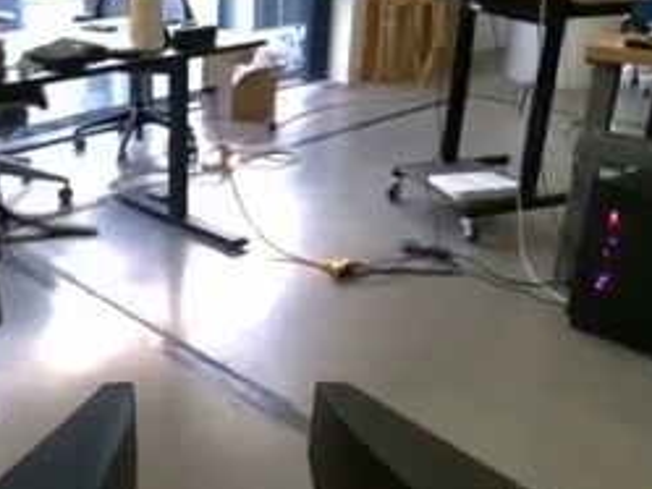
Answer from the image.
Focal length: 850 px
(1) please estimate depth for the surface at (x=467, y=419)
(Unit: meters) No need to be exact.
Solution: 2.3 m
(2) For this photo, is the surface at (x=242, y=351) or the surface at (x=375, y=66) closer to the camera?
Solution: the surface at (x=242, y=351)
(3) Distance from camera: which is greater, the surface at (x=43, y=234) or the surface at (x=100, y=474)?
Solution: the surface at (x=43, y=234)
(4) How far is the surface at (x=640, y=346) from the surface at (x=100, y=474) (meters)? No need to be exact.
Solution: 2.9 m
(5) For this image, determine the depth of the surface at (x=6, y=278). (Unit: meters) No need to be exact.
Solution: 2.9 m
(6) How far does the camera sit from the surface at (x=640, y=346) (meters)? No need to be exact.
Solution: 2.8 m
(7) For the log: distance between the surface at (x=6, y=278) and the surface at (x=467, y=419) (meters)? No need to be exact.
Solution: 1.6 m
